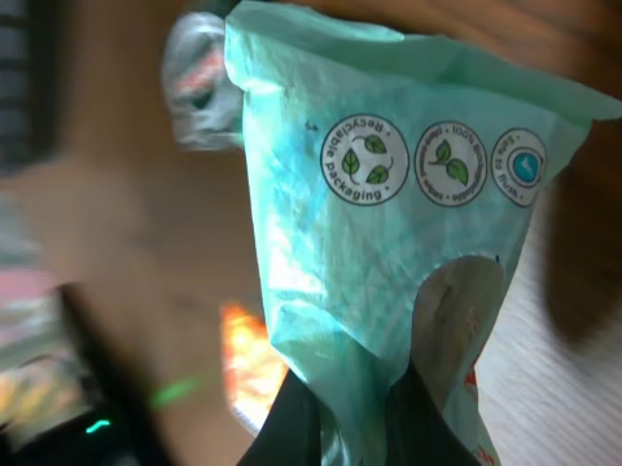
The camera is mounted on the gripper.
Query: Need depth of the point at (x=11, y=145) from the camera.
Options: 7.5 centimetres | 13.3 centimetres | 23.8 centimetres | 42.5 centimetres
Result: 42.5 centimetres
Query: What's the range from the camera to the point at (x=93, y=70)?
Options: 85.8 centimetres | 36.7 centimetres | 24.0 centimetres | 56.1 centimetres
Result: 36.7 centimetres
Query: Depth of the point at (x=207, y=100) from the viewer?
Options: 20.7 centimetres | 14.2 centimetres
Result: 20.7 centimetres
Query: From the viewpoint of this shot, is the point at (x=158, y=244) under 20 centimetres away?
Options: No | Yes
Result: No
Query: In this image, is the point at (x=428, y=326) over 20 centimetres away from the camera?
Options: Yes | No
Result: No
